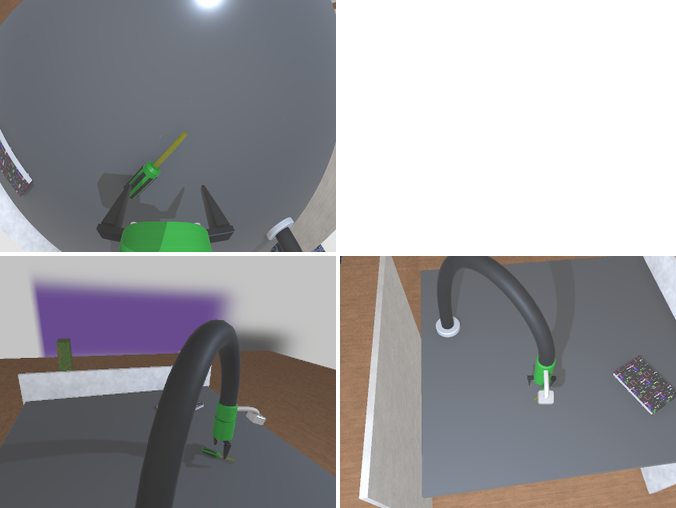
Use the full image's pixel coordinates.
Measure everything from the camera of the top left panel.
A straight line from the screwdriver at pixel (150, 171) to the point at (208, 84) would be 4 inches long.
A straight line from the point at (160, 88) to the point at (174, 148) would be 2 inches long.
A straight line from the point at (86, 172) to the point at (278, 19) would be 12 inches long.
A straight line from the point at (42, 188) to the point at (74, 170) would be 5 inches long.
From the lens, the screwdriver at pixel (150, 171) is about 5 inches away.
